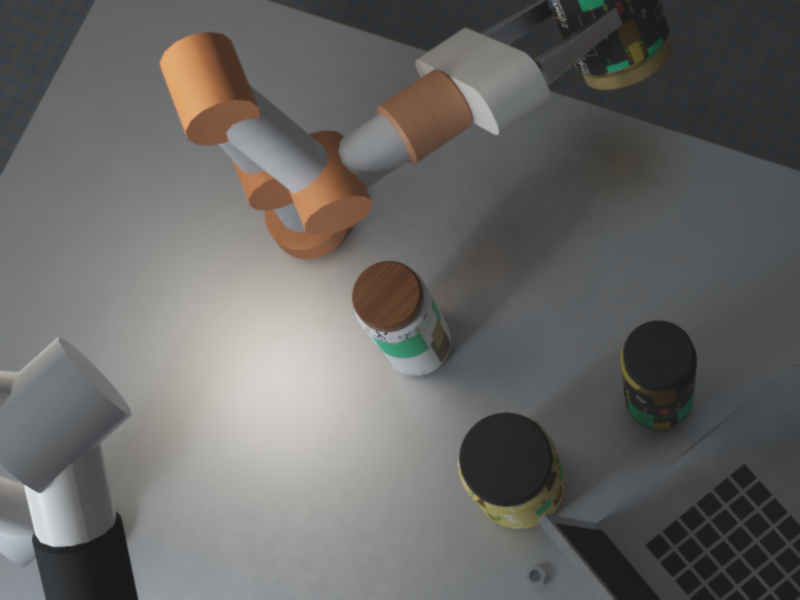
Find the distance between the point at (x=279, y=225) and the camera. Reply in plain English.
The point at (x=279, y=225) sits 1.27 m from the camera.

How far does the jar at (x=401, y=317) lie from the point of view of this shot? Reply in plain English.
Looking through the camera, the jar at (x=401, y=317) is about 1.09 m away.

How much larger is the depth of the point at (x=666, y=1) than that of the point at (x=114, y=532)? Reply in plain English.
The depth gap between the point at (x=114, y=532) and the farther point at (x=666, y=1) is 1.46 m.

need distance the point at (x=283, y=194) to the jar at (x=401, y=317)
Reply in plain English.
The distance from the point at (x=283, y=194) to the jar at (x=401, y=317) is 0.16 m.

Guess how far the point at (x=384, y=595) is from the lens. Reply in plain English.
The distance from the camera to the point at (x=384, y=595) is 1.17 m.

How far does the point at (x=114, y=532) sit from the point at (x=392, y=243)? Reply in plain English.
The distance from the point at (x=392, y=243) to the point at (x=114, y=532) is 0.58 m.

